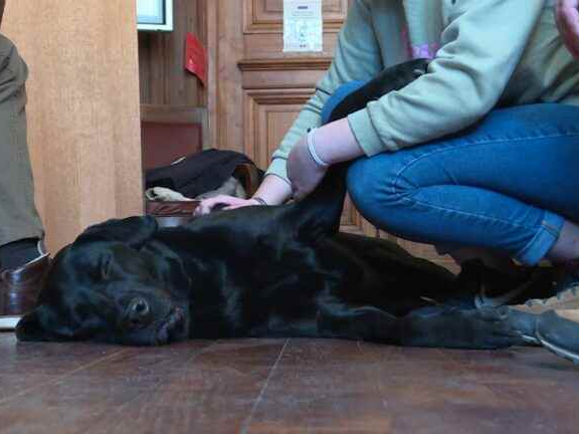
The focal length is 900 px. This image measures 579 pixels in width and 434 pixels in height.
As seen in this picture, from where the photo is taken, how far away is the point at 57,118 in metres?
2.39

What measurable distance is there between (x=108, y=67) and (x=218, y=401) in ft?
5.53

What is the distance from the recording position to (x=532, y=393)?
92 centimetres

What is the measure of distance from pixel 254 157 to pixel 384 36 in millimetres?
2180

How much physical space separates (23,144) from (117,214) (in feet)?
1.49

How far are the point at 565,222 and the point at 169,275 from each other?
0.70 metres

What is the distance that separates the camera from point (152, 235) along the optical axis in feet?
5.45

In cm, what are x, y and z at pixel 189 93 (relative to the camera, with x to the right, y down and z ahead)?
(-42, -52, 377)

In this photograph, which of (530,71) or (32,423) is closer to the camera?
(32,423)

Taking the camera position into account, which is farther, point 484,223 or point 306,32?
point 306,32

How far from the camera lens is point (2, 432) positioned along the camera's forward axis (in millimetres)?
773

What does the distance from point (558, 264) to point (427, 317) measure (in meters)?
0.32

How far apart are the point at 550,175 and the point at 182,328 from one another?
0.67m

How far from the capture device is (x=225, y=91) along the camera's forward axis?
3.93 metres

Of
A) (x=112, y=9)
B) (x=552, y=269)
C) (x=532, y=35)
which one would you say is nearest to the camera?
(x=532, y=35)

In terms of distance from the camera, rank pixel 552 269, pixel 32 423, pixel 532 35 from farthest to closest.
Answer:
pixel 552 269 > pixel 532 35 > pixel 32 423

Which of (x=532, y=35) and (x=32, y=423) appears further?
(x=532, y=35)

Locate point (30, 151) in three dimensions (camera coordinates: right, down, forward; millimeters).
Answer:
(-683, -174, 2369)

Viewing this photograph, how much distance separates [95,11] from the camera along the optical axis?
7.86 ft

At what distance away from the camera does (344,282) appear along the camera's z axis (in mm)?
1658

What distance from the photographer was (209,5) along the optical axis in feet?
12.8

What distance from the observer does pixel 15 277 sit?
6.33 feet

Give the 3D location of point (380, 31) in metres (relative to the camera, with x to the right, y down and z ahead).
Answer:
(0.18, -0.36, 1.76)
